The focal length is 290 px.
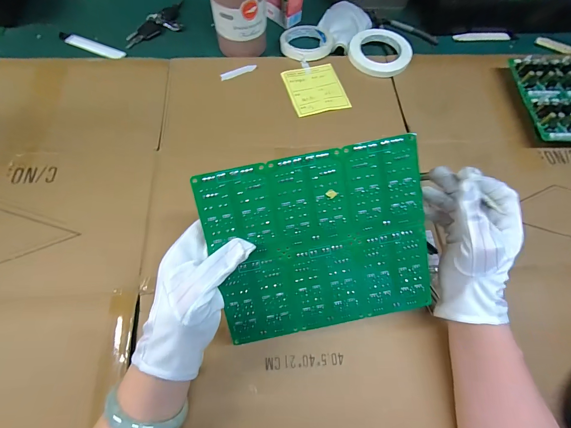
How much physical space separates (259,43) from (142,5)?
27.7 centimetres

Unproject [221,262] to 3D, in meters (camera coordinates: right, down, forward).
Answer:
(-0.057, 0.043, 0.255)

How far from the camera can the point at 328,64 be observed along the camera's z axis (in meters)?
0.519

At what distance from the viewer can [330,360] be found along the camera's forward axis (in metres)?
0.328

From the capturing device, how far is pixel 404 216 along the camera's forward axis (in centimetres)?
27.6

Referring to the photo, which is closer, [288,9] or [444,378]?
[444,378]

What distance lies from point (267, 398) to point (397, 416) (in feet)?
0.463

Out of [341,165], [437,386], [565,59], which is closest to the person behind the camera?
[341,165]

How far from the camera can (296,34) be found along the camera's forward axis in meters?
0.545

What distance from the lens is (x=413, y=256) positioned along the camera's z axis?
11.22 inches

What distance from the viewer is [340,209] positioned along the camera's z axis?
0.272m

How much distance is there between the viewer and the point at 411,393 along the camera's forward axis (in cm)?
31.3

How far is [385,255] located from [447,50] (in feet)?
1.722

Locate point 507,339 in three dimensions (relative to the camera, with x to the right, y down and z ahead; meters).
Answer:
(0.213, 0.120, 0.273)

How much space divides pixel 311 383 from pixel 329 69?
494mm

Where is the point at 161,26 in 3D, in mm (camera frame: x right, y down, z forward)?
(-237, -359, 546)

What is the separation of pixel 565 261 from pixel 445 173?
10.36 inches

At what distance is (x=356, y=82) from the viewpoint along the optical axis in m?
0.501

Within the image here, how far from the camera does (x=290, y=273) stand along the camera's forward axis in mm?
282

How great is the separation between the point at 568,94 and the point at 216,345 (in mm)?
664

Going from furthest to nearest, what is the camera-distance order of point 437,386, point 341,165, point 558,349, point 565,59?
1. point 565,59
2. point 558,349
3. point 437,386
4. point 341,165

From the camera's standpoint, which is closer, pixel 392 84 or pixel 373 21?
pixel 392 84

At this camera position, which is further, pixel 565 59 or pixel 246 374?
pixel 565 59
